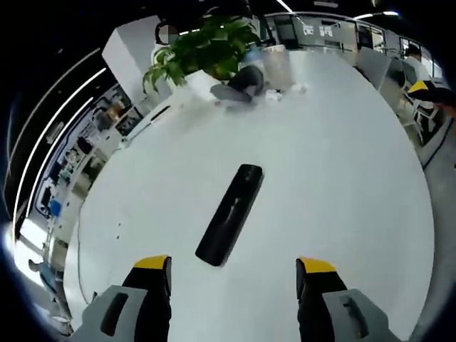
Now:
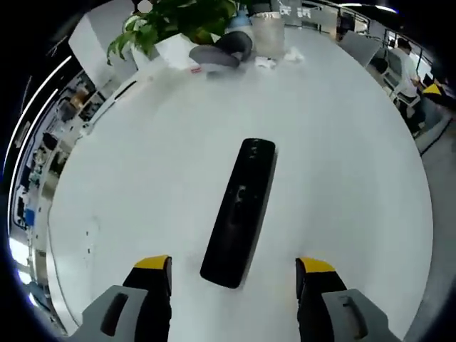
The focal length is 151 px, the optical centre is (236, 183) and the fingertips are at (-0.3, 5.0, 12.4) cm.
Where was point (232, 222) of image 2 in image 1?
[227, 222]
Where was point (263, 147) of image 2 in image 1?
[253, 171]
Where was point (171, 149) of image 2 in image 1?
[192, 168]
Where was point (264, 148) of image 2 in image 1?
[254, 172]
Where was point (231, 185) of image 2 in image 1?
[227, 199]
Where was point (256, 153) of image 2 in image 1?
[250, 176]
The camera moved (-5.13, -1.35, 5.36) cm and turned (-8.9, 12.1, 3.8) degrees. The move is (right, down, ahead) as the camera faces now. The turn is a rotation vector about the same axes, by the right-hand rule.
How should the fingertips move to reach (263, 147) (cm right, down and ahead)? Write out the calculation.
Match in image 1: (253, 171)
Lens distortion: small
With the camera's turn undone = (253, 171) rotated by (8.9, -12.1, -3.8) degrees = (219, 147)
Parallax in x = 219 − 263 = -44 px
Pixels from centre = 219 − 236 = -17 px
Depth = (focal length × move right − pixels from centre × move ahead) ÷ parallax = (151 × (-5.13) − (-17) × 5.36) ÷ (-44) = (-774.63 − (-91.12)) ÷ (-44) = -683.51 ÷ (-44) = 15.5 cm
Right of the camera ≈ 2.9 cm
Down from the camera ≈ -3.8 cm
From the fingertips = (right, down, depth) − fingertips = (2.9, -3.8, 15.5) − (-0.3, 5.0, 12.4) = (3.2, -8.8, 3.1) cm
If I closed now, would that point be between the fingertips? no
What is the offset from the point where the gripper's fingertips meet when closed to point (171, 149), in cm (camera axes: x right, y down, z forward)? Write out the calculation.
Match in image 1: (192, 168)
Lens distortion: too large to triangulate
Estimated depth ≈ 19.5 cm
Right of the camera ≈ -9.2 cm
Down from the camera ≈ -4.8 cm
From the fingertips = (right, down, depth) − fingertips = (-9.2, -4.8, 19.5) − (-0.3, 5.0, 12.4) = (-8.9, -9.8, 7.1) cm
If I closed now, would that point be between the fingertips? no
